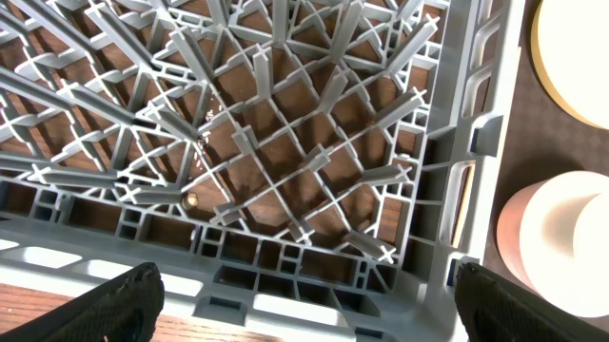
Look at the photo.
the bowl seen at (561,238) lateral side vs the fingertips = right
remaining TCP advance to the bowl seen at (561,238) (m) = 0.109
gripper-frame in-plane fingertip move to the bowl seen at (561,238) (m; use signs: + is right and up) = (0.187, -0.071)
